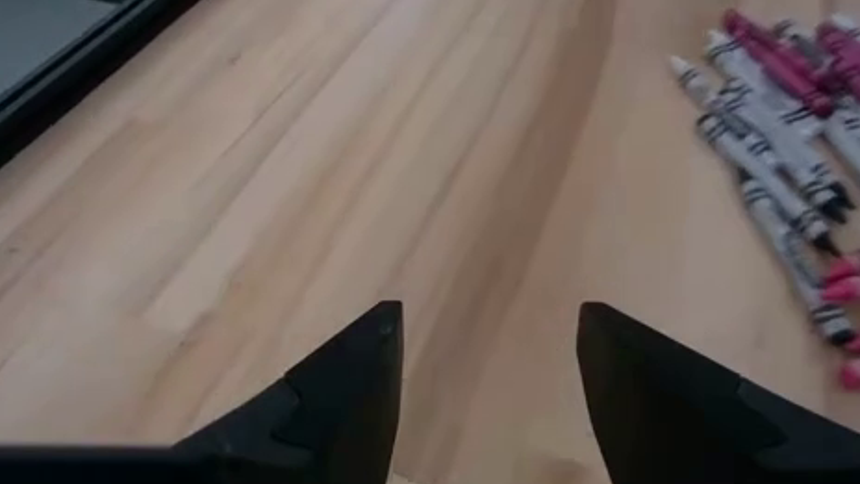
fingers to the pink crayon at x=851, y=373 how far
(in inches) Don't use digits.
Seven inches

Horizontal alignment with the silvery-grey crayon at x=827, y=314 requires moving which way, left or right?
Right

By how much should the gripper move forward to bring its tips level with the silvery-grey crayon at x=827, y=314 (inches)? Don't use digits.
Four inches

